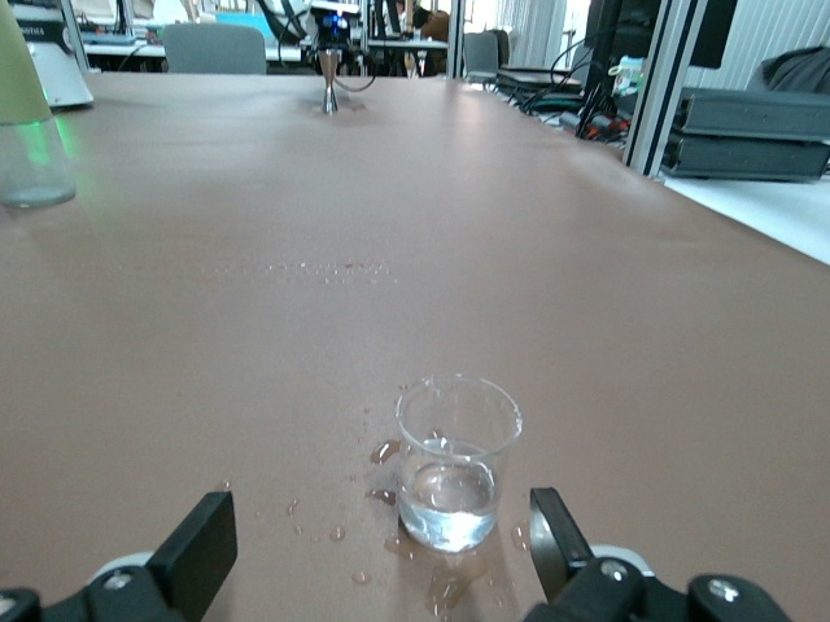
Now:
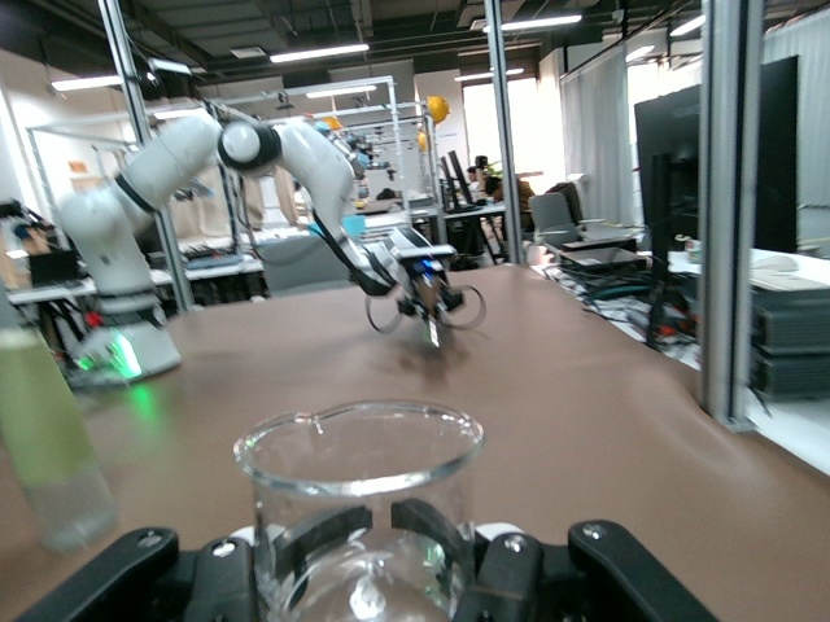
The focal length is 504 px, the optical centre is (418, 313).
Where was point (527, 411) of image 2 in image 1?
[475, 161]
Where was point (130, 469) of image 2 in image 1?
[72, 165]
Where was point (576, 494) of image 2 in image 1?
[523, 202]
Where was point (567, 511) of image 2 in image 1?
[517, 209]
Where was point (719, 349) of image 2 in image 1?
[652, 107]
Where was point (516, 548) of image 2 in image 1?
on the gripper
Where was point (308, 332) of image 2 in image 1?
[238, 100]
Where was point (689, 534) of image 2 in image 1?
[612, 224]
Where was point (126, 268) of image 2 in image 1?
out of view
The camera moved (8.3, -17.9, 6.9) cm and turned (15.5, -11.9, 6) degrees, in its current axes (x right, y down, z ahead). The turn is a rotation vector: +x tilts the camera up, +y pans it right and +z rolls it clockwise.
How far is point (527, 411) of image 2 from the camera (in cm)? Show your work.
Same point in image 1: (475, 161)
Lens distortion: small
Without the rotation = (475, 161) rotated by (-15.5, 11.9, -6) degrees = (571, 288)
Shift in y = 288 - 411 = -123 px
Pixels from centre = 288 - 313 = -25 px
Depth = (focal length · move down - pixels from centre · move ahead) / shift = (504 · (-17.9) - (-25) · 6.9) / (-123) = (-9021.6 - (-172.5)) / (-123) = -8849.1 / (-123) = 71.9 cm
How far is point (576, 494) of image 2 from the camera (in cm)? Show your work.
Same point in image 1: (523, 202)
Lens distortion: small
Without the rotation = (523, 202) rotated by (-15.5, 11.9, -6) degrees = (629, 321)
Shift in y = 321 - 494 = -173 px
Pixels from centre = 321 - 313 = 8 px
Depth = (focal length · move down - pixels from centre · move ahead) / shift = (504 · (-17.9) - 8 · 6.9) / (-173) = (-9021.6 - 55.2) / (-173) = -9076.8 / (-173) = 52.5 cm
